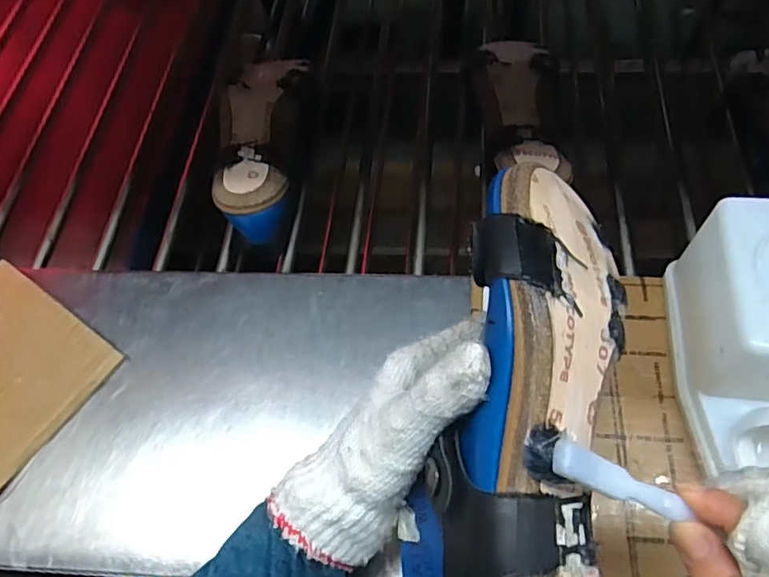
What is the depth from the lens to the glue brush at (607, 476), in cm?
21.9
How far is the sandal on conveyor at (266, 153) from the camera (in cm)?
55.3
